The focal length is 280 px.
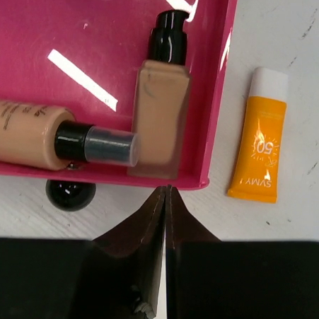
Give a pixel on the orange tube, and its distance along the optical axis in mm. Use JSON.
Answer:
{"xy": [259, 144], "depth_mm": 233}

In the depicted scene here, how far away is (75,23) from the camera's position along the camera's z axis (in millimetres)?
172

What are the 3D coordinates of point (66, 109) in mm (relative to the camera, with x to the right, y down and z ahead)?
(-52, -28, 159)

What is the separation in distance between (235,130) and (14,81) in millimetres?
175

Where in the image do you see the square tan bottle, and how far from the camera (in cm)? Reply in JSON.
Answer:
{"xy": [158, 116], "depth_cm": 16.4}

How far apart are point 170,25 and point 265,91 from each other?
0.11 m

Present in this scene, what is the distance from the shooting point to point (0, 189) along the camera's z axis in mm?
226

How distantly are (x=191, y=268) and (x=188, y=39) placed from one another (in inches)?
6.56

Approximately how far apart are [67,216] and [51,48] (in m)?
0.13

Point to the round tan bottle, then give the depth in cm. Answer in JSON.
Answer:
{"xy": [15, 133], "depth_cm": 14.9}

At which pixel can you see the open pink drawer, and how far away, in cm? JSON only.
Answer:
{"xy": [8, 31], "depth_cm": 17.0}

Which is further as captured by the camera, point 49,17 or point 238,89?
point 238,89

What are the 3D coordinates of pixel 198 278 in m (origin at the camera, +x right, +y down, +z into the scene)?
(0.004, 0.013, 0.031)

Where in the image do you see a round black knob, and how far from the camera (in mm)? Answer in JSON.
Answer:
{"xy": [70, 194], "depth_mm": 174}

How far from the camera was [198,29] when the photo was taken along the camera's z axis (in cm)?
17.1

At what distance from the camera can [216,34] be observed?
0.524ft

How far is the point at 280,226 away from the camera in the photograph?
0.25m

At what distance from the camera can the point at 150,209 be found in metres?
0.11

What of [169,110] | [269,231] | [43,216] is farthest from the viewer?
[269,231]

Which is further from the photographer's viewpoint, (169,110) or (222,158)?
(222,158)

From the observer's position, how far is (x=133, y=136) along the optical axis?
0.504 feet

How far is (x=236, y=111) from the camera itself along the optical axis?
24.8 cm
